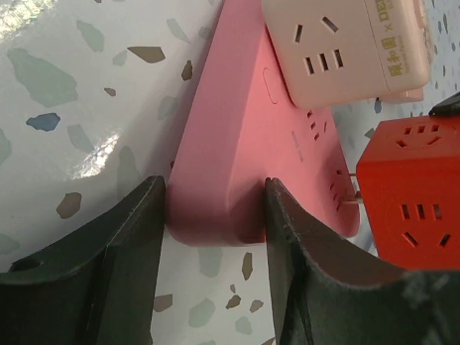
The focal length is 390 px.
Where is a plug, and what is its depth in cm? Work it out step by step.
Position in the image: (348, 23)
Endpoints: (275, 49), (424, 9)
Size in pixels = √((424 − 275)² + (49 − 9)²) = 154 px
Actual size ≈ 6.0 cm
Distance = focal length × actual size ÷ size in pixels = 390 × 6.0 ÷ 154 = 15.2 cm
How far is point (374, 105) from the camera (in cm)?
32.3
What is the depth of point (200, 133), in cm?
14.8
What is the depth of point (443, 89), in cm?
45.8
